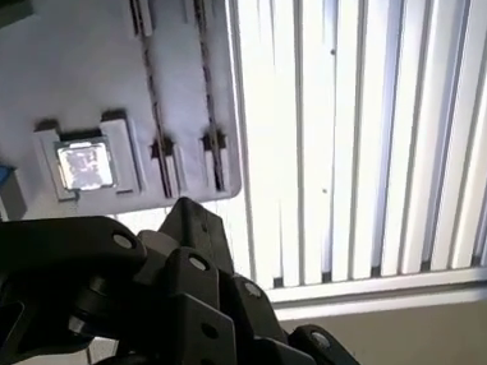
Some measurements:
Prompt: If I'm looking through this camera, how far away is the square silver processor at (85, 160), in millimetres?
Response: Around 345 millimeters.

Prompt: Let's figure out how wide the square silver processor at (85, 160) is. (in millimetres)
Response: About 38 millimeters, judging by the image.

